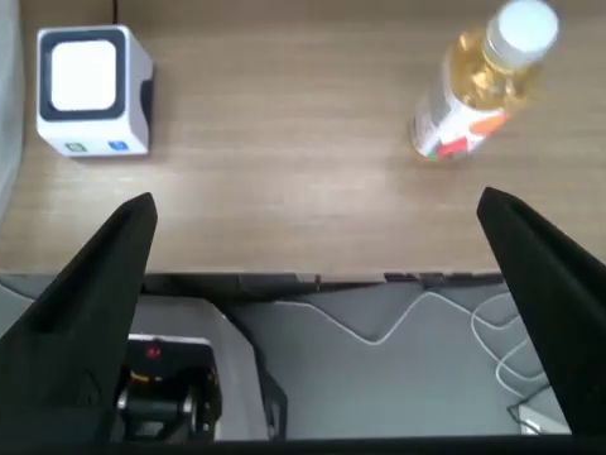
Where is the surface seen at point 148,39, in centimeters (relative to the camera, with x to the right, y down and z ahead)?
(-17.8, -21.5, 46.3)

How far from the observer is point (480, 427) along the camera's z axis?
1.088 meters

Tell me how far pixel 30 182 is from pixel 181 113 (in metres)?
0.179

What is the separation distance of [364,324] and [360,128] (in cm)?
79.4

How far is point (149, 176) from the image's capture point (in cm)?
43.2

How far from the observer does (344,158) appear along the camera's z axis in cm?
43.5

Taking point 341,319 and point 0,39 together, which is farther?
point 341,319

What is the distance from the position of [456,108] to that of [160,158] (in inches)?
11.56

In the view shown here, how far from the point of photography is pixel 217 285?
1.139 m

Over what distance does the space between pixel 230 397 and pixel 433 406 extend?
0.561 meters

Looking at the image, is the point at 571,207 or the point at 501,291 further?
the point at 501,291

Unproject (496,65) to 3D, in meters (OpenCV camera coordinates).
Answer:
(0.127, -0.107, 0.278)

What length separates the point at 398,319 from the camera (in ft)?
3.743

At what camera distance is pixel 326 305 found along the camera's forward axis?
44.99 inches

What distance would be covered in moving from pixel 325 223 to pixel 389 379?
829 mm

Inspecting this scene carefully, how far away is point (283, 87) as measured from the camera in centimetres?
45.0

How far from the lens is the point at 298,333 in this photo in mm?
1131

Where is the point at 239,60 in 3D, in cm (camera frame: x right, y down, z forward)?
(-7.2, -18.7, 45.7)

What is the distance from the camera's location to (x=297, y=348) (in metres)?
1.124

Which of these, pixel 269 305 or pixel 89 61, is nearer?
pixel 89 61

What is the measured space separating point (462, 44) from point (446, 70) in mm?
20
